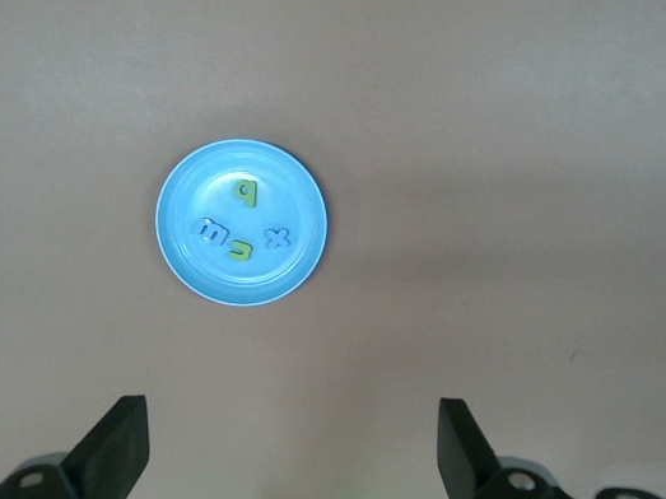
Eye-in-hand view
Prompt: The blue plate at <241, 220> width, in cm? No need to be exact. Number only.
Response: 20

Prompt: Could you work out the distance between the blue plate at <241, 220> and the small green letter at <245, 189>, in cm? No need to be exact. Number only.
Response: 4

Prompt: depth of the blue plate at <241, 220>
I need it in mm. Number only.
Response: 595

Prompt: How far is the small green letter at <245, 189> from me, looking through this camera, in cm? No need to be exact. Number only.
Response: 59

